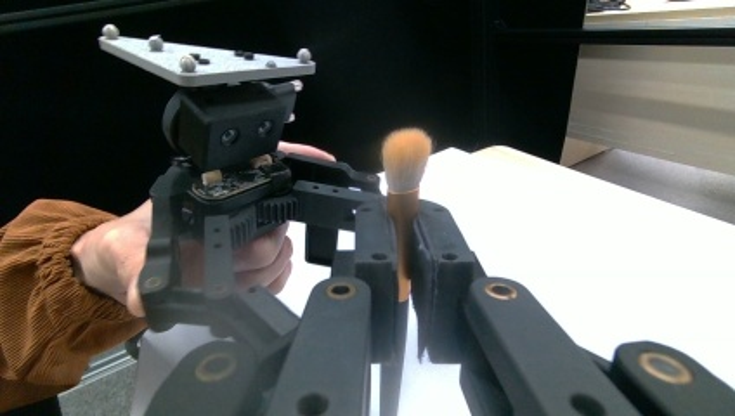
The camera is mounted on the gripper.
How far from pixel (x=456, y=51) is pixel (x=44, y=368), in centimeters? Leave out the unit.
145
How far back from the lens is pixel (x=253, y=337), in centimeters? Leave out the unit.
12
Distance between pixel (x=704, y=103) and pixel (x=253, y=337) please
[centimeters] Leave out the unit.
160
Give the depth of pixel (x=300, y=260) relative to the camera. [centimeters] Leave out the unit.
44
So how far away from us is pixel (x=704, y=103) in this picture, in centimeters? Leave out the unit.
120
